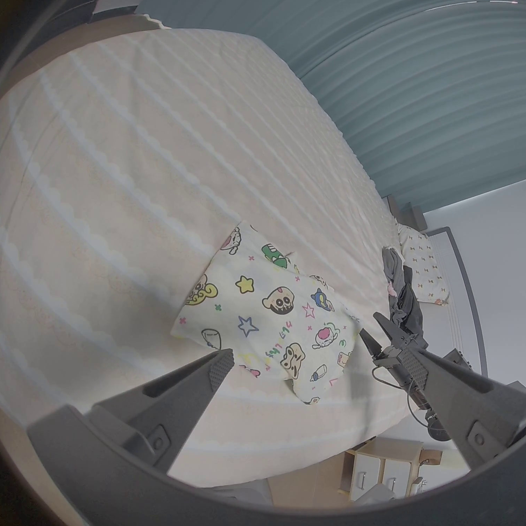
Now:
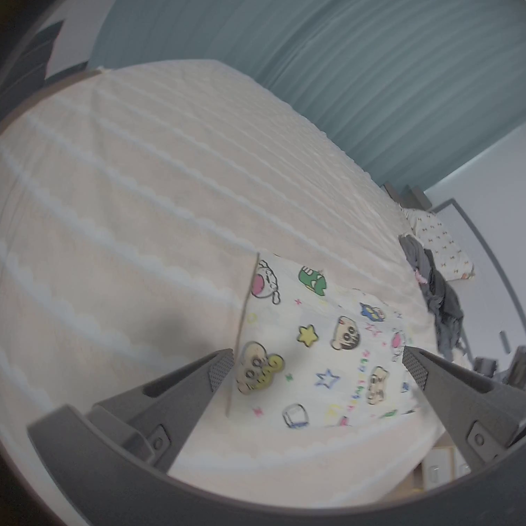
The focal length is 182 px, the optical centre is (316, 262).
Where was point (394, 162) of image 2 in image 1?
[401, 178]
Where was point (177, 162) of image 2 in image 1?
[196, 134]
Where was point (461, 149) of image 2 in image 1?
[469, 183]
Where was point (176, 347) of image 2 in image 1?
[160, 277]
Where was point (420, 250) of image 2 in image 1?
[399, 265]
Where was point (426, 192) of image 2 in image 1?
[425, 214]
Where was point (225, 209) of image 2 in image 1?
[225, 183]
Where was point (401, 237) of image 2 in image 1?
[385, 249]
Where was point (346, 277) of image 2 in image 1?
[314, 266]
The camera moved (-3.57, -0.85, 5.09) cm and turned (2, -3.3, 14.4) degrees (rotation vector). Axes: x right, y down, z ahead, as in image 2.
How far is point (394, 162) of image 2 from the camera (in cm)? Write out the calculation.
Same point in image 1: (401, 178)
Lens distortion: too large to triangulate
Estimated depth: about 140.7 cm
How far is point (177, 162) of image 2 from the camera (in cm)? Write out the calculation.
Same point in image 1: (196, 134)
Lens distortion: too large to triangulate
Estimated depth: about 20.5 cm
